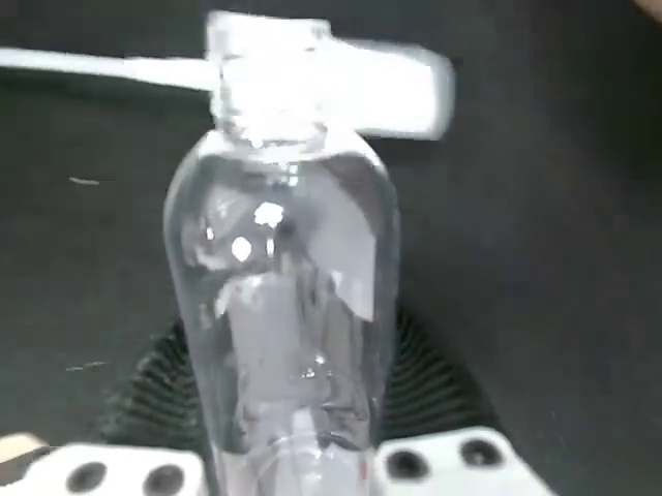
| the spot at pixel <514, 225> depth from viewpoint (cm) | 11.2 |
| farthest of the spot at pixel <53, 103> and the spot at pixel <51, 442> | spot at pixel <51, 442> |
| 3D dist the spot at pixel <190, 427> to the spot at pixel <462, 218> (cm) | 7.4 |
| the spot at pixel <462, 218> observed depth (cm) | 11.1 |
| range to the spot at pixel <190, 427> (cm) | 9.1 |
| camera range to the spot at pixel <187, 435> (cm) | 8.9 |
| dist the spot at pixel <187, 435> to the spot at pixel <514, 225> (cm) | 8.5 |
